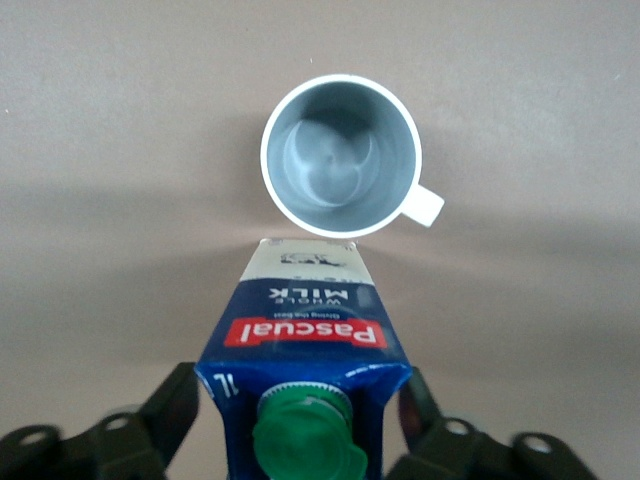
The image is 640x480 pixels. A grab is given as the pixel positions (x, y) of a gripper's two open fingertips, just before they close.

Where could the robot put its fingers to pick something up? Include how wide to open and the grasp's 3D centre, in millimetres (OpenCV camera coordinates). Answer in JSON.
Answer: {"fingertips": [[327, 241], [388, 88]], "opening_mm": 90, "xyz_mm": [19, -42, 216]}

